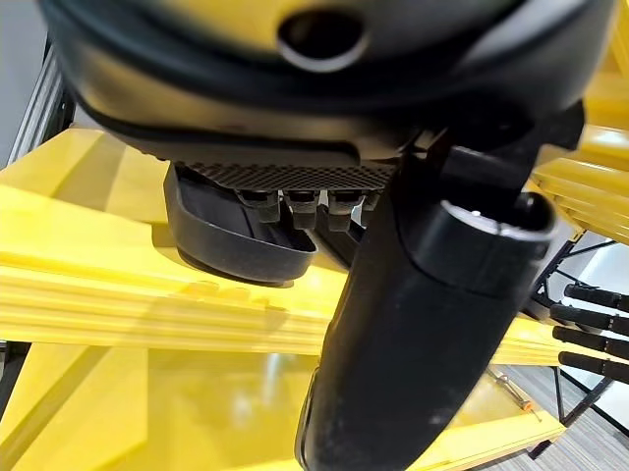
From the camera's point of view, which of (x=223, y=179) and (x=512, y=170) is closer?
(x=512, y=170)

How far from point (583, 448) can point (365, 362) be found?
175.1cm

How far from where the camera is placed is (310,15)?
1.66 inches

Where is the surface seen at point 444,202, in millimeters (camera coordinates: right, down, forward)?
(23, -9, 58)

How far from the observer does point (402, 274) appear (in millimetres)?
65

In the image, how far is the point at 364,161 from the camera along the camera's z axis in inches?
2.70

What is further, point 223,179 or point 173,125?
point 223,179

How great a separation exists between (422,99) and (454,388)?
0.06 m

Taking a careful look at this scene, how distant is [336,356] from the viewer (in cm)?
8.1

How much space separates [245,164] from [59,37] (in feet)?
0.12

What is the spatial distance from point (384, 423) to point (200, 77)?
88 mm

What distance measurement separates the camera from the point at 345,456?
8.6 centimetres

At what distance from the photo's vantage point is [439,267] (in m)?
0.06

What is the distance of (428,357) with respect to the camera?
0.07 m

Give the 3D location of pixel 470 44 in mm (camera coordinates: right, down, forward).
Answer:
(22, -31, 45)

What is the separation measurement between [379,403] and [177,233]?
0.622 feet

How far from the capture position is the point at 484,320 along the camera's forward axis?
2.51 inches

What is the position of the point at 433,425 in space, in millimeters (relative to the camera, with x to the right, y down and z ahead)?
(27, 45, 77)

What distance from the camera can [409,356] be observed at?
0.07 meters

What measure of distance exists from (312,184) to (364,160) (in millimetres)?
24

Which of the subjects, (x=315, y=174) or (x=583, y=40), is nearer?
(x=583, y=40)
